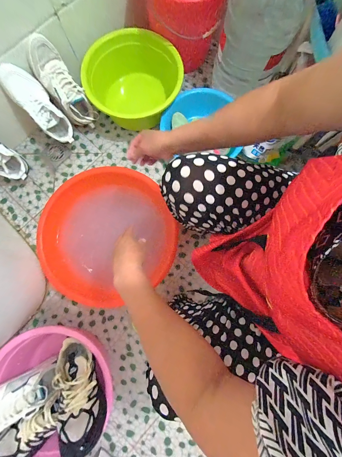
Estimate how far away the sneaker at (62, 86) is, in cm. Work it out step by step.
Edges: (31, 35), (93, 128)
True size across the line of sight ~ 42.4 cm
Apparent size = sqrt((93 - 31)**2 + (128 - 35)**2) = 112 px
Focal length ~ 200 px
Depth = focal length * true size / apparent size = 200 * 42.4 / 112 = 75.7 cm
